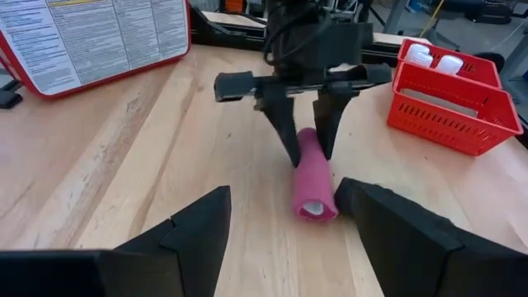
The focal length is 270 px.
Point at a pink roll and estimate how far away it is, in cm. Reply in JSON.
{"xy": [314, 205], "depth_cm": 25.3}
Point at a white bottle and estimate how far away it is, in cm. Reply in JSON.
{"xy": [450, 65], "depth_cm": 43.0}
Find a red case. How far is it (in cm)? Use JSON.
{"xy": [11, 64], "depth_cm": 30.2}
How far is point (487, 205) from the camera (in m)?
0.301
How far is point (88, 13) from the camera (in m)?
0.324
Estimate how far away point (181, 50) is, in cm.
45.0
